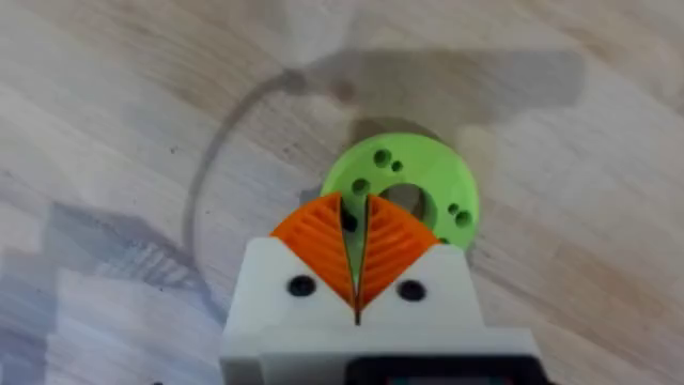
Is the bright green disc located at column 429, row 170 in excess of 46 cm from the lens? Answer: No
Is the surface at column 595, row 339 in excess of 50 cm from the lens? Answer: No
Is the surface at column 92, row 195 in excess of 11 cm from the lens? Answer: Yes
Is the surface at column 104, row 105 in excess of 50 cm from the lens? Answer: No
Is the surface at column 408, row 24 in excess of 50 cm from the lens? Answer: No
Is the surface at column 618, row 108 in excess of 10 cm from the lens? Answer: Yes
